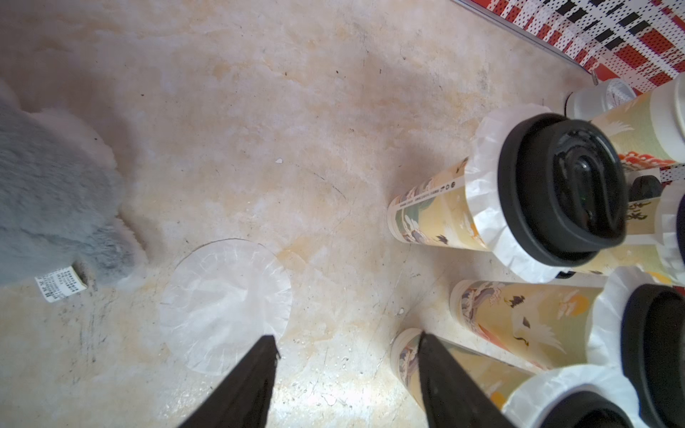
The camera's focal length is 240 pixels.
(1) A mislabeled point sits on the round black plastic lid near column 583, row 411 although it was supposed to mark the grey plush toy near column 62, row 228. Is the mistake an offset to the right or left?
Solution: right
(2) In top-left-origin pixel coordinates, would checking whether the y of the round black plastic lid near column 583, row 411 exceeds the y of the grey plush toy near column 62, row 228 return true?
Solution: yes
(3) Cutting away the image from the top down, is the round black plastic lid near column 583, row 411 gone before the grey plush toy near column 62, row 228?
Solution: no
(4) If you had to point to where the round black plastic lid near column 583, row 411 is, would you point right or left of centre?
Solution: right
